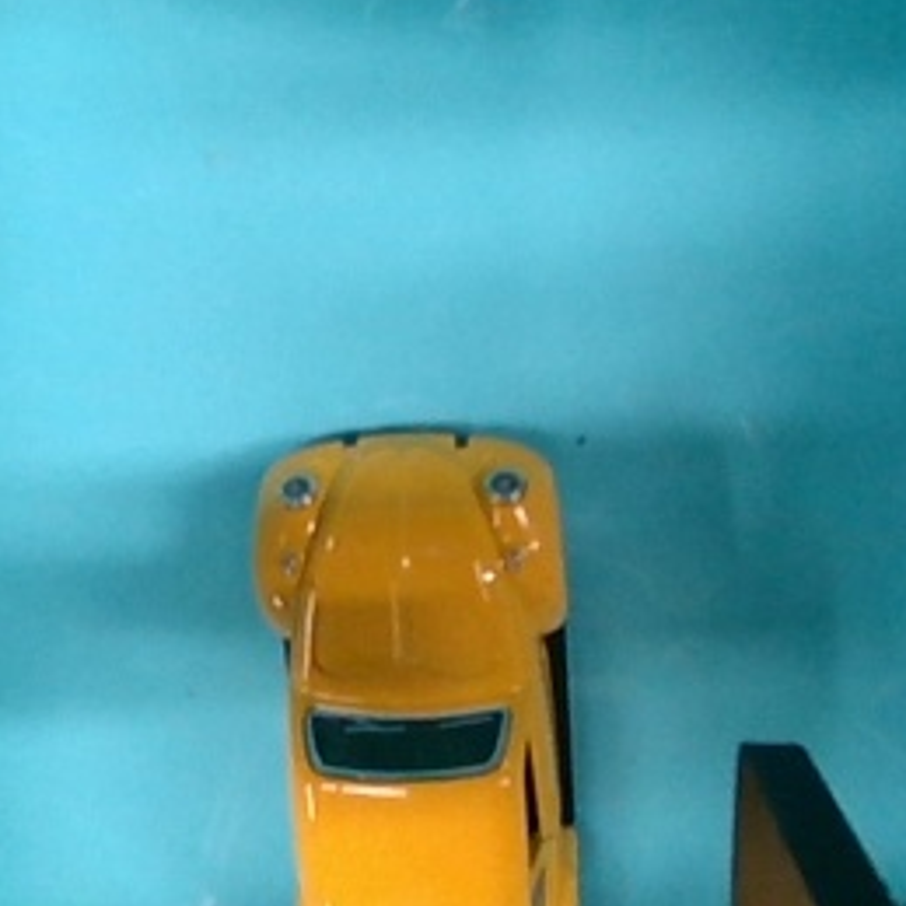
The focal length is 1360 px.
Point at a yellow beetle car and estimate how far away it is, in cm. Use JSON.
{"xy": [421, 732], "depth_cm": 19.8}
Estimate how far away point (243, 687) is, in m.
0.240
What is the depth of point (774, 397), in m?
0.217
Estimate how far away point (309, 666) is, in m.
0.203
